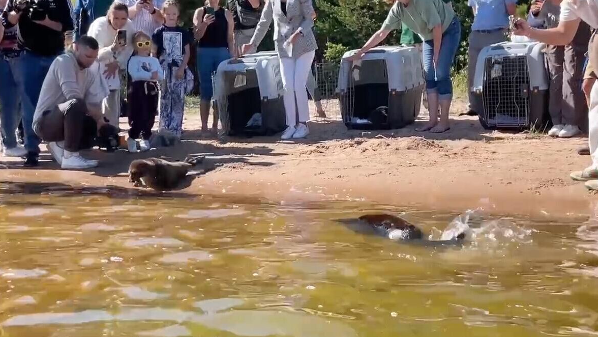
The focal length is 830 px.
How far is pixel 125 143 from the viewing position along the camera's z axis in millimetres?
8212

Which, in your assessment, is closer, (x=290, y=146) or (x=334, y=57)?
(x=290, y=146)

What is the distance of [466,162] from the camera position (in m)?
7.06

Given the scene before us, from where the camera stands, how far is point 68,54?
759 centimetres

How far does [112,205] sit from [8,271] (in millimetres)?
2012

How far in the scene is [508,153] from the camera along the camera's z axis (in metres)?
7.32

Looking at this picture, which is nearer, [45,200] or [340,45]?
[45,200]

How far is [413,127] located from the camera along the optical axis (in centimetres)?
916

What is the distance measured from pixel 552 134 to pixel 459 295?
494 centimetres

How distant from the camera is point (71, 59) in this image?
7.56 m

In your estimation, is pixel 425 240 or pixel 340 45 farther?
pixel 340 45

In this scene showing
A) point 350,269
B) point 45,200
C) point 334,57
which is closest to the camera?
point 350,269

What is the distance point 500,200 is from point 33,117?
4.40 meters

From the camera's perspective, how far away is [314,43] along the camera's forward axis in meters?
8.94

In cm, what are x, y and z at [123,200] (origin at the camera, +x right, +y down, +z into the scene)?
(-130, 24, 615)

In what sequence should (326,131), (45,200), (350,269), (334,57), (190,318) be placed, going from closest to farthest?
(190,318) < (350,269) < (45,200) < (326,131) < (334,57)

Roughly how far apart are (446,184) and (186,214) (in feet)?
6.84

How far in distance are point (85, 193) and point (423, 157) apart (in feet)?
9.53

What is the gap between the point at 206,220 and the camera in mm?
5298

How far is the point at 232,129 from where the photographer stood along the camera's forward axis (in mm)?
9219

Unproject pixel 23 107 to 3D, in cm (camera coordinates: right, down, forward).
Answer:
(-267, -59, 804)

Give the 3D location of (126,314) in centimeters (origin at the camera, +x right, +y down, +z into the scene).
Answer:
(-67, 57, 324)

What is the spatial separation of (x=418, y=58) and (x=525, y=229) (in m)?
5.02
